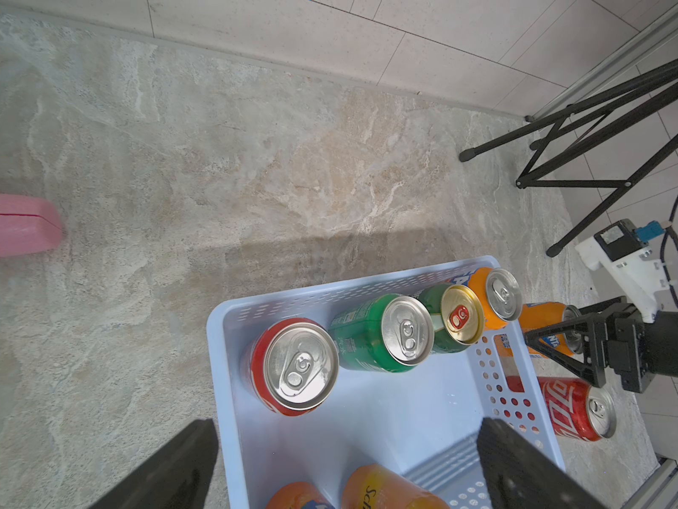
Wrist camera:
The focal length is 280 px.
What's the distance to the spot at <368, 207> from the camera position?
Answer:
39.3 cm
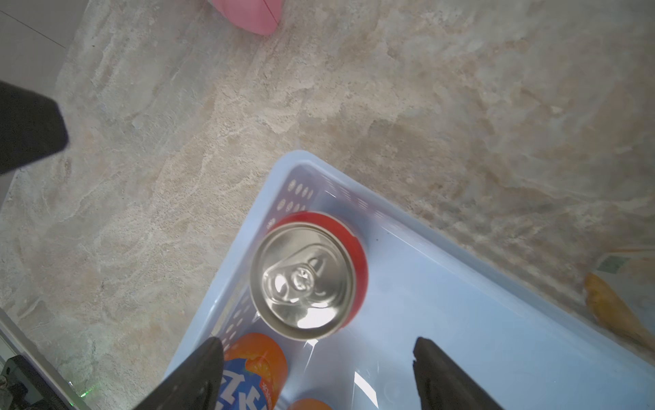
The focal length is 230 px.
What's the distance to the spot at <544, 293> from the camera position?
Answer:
18.9 cm
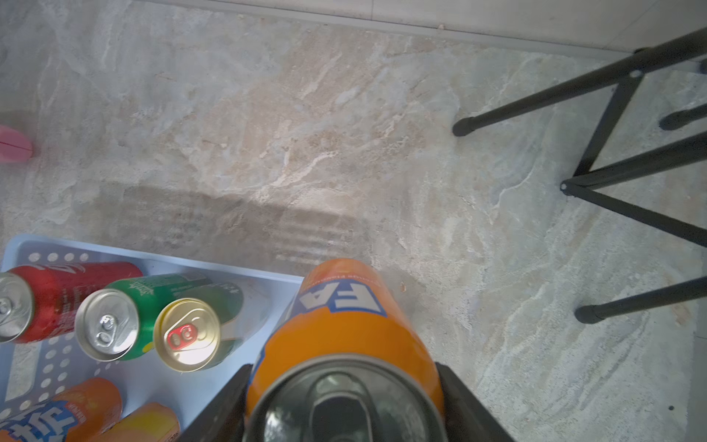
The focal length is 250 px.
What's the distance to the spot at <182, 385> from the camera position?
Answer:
31.3 cm
